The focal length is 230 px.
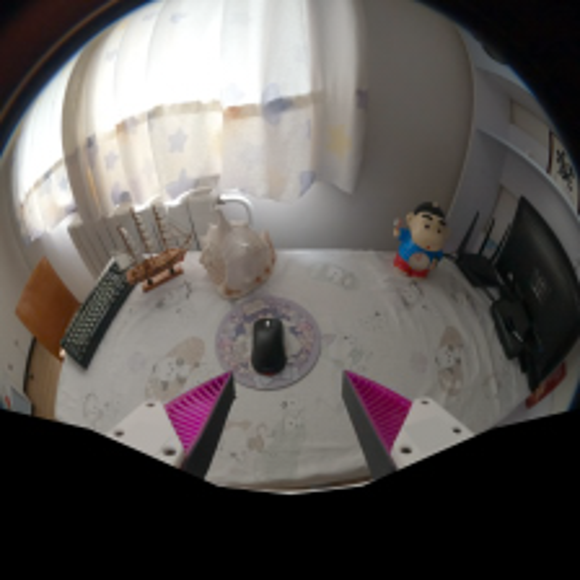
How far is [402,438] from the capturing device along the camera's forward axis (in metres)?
0.07

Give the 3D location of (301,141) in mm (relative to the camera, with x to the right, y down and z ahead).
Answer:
(31, -405, 525)

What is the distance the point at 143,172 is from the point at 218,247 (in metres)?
0.47

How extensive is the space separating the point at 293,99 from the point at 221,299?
56.0 centimetres

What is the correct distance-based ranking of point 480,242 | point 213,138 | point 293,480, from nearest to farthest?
point 293,480, point 213,138, point 480,242

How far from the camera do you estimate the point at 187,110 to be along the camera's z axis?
1.526ft

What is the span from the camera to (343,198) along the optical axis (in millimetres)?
787

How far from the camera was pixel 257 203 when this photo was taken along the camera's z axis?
2.641ft

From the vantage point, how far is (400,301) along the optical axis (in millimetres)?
547

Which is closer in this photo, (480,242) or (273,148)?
(273,148)

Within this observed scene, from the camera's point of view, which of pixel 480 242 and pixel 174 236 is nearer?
pixel 174 236

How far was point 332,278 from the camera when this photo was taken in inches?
23.55

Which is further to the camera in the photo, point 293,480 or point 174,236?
point 174,236

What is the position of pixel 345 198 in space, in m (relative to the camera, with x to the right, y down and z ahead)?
(0.208, -0.341, 0.787)

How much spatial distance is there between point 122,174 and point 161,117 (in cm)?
31.9

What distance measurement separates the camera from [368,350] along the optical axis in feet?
1.50

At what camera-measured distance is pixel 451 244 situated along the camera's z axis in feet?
2.80

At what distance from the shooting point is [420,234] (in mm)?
496

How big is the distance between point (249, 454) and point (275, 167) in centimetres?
69.5

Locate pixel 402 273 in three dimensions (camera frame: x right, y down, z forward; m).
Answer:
(0.334, -0.047, 0.616)

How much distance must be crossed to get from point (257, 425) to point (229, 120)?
0.74m

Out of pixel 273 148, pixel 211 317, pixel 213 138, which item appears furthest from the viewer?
pixel 213 138

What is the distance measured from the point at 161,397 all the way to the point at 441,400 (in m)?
0.59
